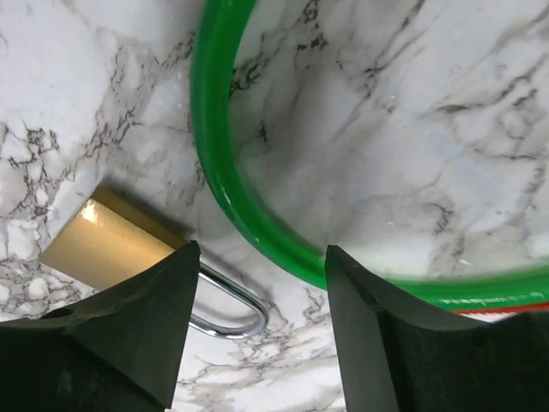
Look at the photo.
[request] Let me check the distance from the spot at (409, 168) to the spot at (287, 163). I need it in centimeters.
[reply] The distance is about 4.6 cm.
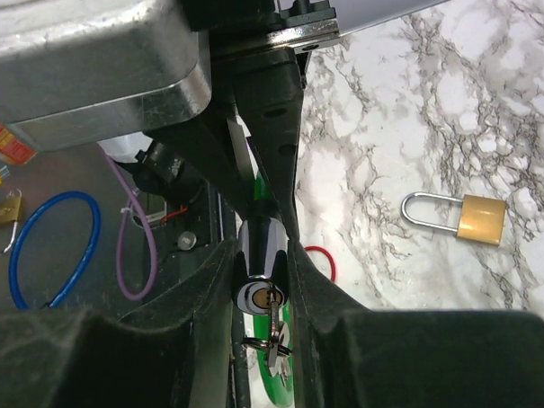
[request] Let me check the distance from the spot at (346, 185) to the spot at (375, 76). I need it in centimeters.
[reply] The distance is about 20.2 cm.
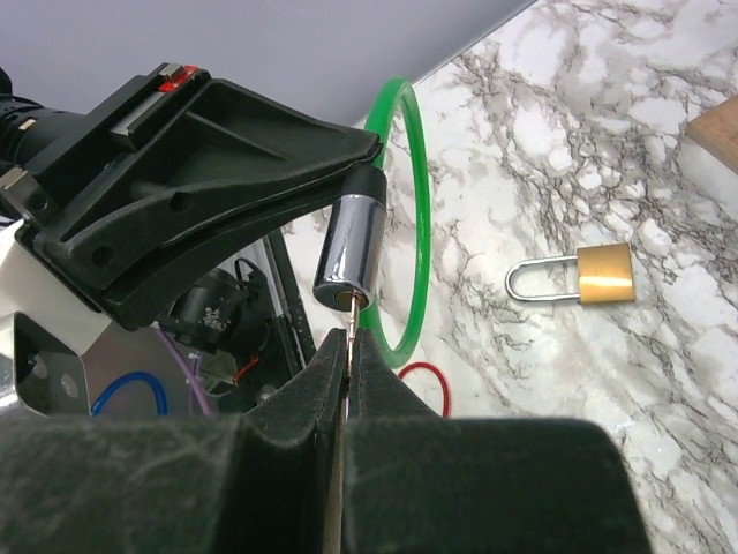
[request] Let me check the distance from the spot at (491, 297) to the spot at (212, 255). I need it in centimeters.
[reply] The distance is about 34.1 cm.
